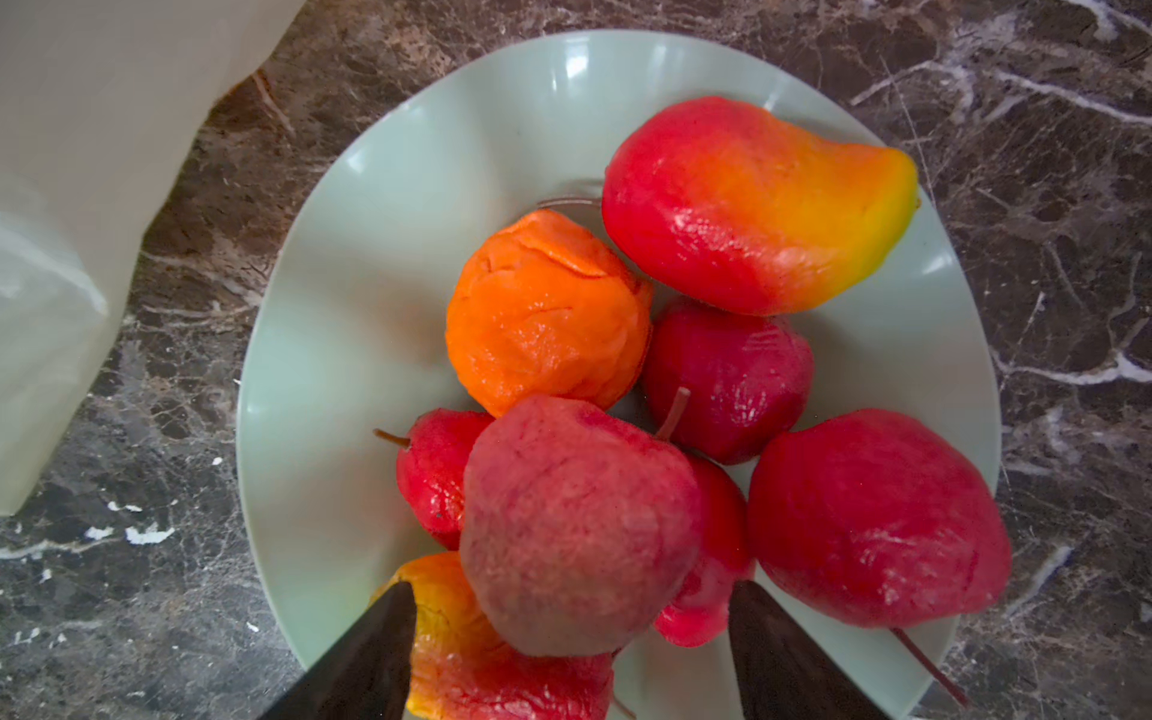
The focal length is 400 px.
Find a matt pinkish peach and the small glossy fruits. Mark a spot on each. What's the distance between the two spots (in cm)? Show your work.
Matt pinkish peach: at (573, 524), depth: about 8.6 cm
Small glossy fruits: at (542, 312), depth: about 11.9 cm
Offset in the image plane: about 4.7 cm
Depth offset = 11.9 - 8.6 = 3.3 cm
Total distance = sqrt(offset in the image plane^2 + depth offset^2) = sqrt(4.7^2 + 3.3^2) = 5.7 cm
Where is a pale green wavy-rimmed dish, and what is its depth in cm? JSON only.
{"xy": [348, 312], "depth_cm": 13.5}
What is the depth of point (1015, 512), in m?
0.184
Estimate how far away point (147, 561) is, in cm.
18.3
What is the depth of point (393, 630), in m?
0.082
